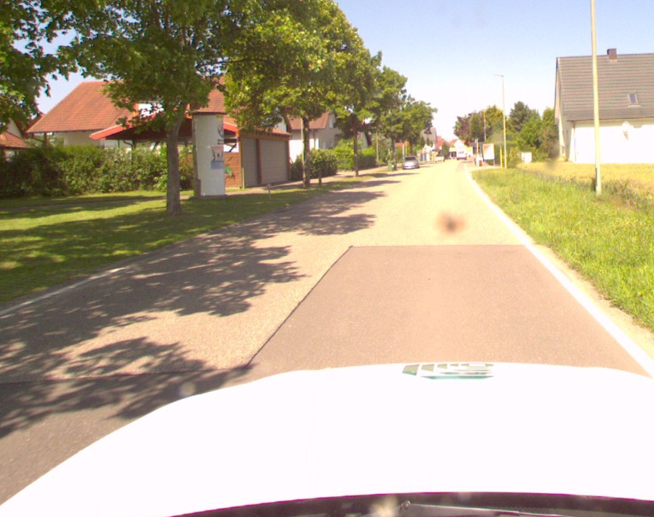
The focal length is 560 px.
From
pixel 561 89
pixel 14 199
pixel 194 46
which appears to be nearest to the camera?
pixel 194 46

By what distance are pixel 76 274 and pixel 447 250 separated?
5.40 m

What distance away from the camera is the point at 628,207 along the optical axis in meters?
12.6

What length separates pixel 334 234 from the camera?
11.2 metres

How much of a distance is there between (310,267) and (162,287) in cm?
182

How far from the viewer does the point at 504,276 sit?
6.81 meters

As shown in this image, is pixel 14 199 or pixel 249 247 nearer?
pixel 249 247

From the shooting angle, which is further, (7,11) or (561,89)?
(561,89)

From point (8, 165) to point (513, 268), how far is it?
2766cm

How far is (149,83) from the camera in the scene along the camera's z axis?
1313cm

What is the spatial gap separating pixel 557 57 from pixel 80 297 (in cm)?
4814

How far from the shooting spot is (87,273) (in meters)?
9.22

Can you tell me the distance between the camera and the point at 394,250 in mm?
8956

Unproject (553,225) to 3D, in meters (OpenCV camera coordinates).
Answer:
(4.08, -0.52, 9.61)

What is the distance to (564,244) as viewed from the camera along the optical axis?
8101mm

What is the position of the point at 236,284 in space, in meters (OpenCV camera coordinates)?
(-1.03, 0.27, 7.49)

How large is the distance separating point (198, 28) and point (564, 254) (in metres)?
12.6

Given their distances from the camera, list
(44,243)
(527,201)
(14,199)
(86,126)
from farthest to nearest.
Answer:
(86,126)
(14,199)
(527,201)
(44,243)

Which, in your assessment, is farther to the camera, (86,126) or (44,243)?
(86,126)

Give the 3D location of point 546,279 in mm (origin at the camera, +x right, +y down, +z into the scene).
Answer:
(2662, 284, 6563)

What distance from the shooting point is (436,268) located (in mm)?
7450

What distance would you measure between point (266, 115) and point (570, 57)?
31.1 meters

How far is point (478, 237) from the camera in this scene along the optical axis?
993 cm
